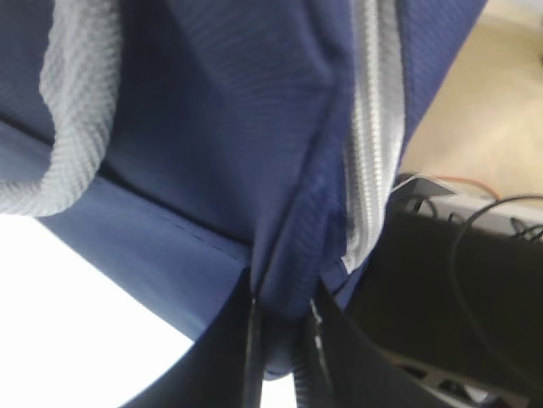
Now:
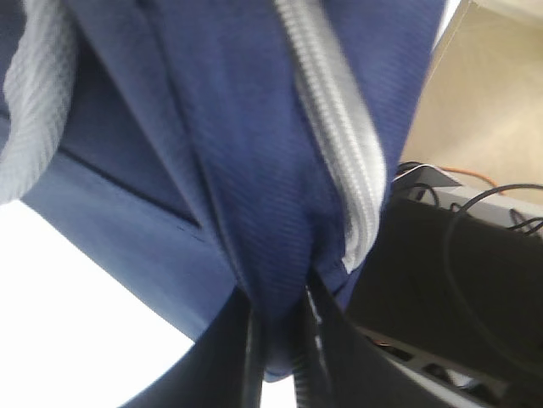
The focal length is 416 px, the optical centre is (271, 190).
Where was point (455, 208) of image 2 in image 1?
[453, 218]
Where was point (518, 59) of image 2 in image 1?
[502, 64]
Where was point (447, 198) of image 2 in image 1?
[444, 208]
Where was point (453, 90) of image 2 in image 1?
[441, 99]
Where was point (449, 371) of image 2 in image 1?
[465, 386]
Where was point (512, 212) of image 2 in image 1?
[512, 220]
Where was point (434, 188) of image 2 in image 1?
[430, 198]
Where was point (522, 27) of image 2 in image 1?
[503, 33]
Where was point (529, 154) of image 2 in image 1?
[521, 157]
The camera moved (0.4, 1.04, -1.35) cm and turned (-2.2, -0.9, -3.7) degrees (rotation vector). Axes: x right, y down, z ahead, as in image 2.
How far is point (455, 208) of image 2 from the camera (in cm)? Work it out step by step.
In image 1: (453, 218)
Lens distortion: small
With the camera's turn undone = (453, 218) rotated by (2.2, 0.9, 3.7) degrees = (459, 214)
Disparity in y = 214 - 208 = 6 px, too small to triangulate
Depth by eye: about 87.3 cm
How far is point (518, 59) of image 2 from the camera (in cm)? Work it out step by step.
In image 1: (502, 64)
Lens distortion: small
With the camera's turn undone = (502, 64) rotated by (2.2, 0.9, 3.7) degrees = (522, 61)
Disparity in x = 522 - 518 = 4 px, too small to triangulate
Depth by eye: about 133.0 cm
